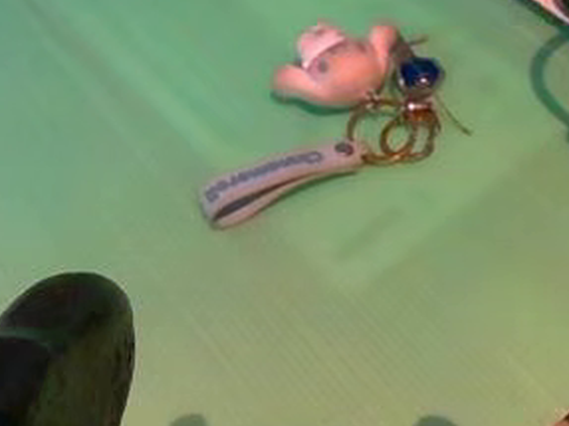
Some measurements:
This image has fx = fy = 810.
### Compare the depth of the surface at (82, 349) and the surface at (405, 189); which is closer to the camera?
The surface at (82, 349)

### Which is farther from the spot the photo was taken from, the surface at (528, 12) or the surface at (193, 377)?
The surface at (528, 12)

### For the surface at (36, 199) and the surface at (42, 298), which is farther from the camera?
The surface at (36, 199)

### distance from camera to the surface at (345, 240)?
30 centimetres

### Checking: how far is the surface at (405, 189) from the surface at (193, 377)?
11 centimetres

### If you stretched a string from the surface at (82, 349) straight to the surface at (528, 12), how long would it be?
33 centimetres

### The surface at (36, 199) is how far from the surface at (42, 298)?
25 centimetres

